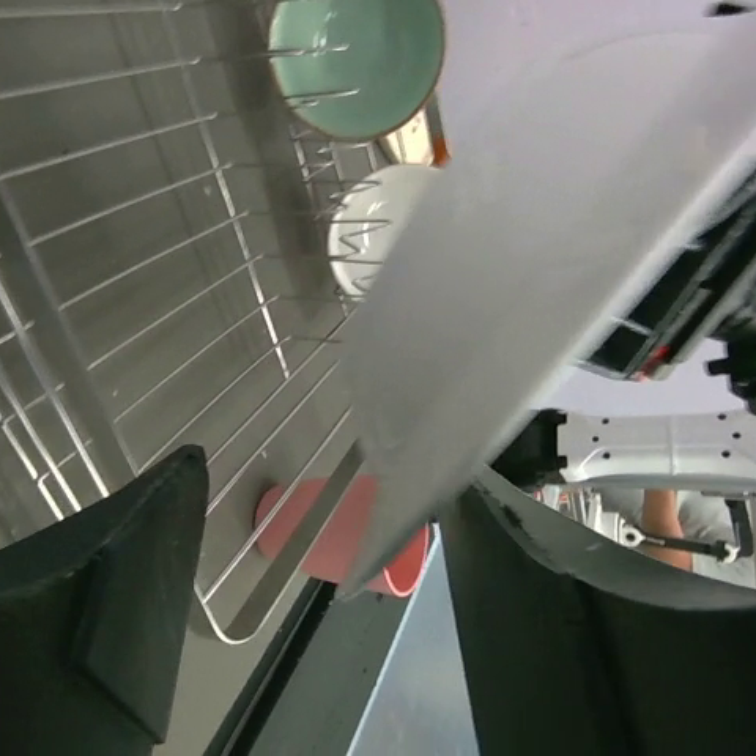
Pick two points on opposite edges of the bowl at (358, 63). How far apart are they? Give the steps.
Real size ~ 11.6 cm
Opposite edges: (273, 70), (440, 70)
Apparent size = 440 - 273 = 167 px
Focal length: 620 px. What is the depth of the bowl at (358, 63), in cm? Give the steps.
Depth = focal length * real size / apparent size = 620 * 11.6 / 167 = 43.1 cm
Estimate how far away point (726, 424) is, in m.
0.571
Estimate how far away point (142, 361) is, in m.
0.349
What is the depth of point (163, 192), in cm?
36.7
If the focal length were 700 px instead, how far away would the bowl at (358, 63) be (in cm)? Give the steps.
Depth = focal length * real size / apparent size = 700 * 11.6 / 167 = 48.6 cm
